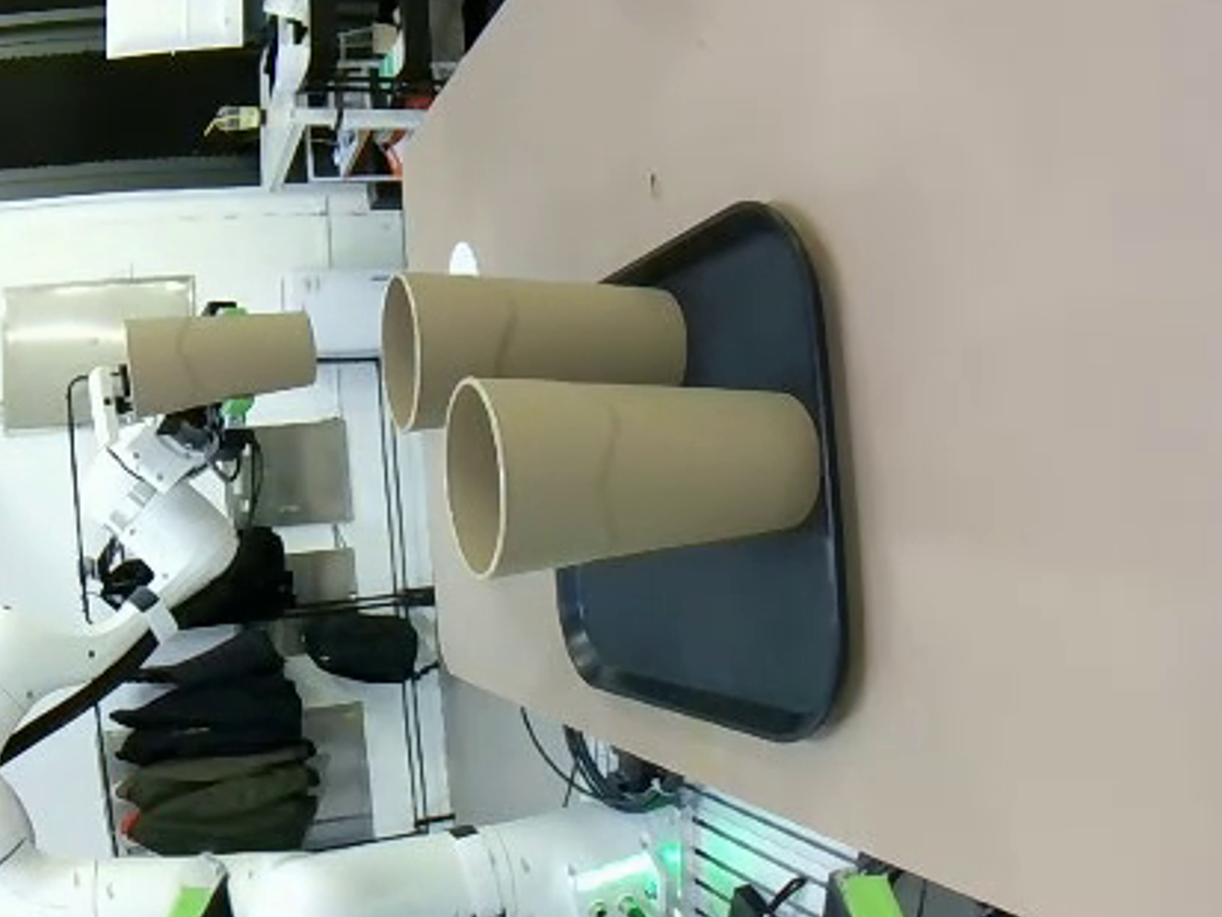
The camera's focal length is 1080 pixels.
30mm of clearance, enough for the cup seen at (566,474)?
A) No
B) Yes
Answer: A) No
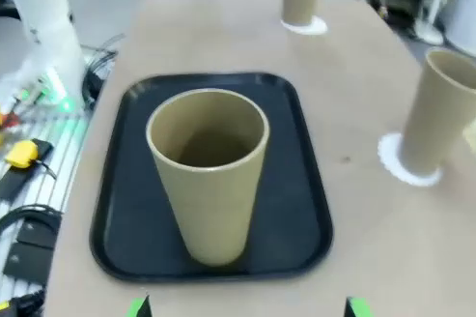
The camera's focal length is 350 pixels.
200mm of clearance, enough for the black tray?
A) Yes
B) No
Answer: B) No
